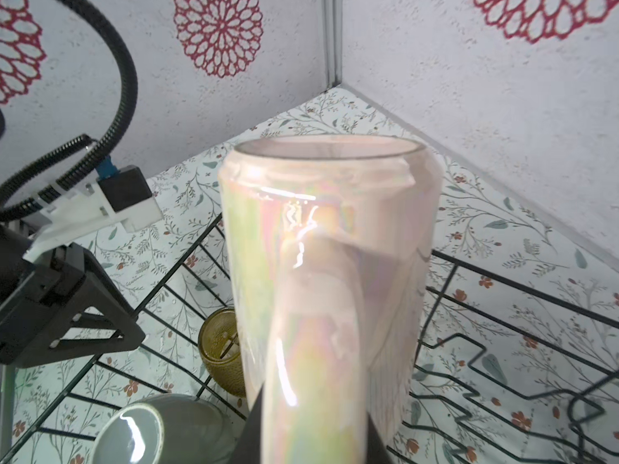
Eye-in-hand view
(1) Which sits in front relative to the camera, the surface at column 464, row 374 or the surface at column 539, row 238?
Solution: the surface at column 464, row 374
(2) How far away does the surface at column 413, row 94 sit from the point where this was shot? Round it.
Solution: 54 cm
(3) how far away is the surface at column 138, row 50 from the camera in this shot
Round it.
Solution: 48 cm
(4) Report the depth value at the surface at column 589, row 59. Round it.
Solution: 31 cm
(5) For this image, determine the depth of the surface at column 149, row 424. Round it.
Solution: 20 cm
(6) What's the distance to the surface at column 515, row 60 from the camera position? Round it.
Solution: 37 cm
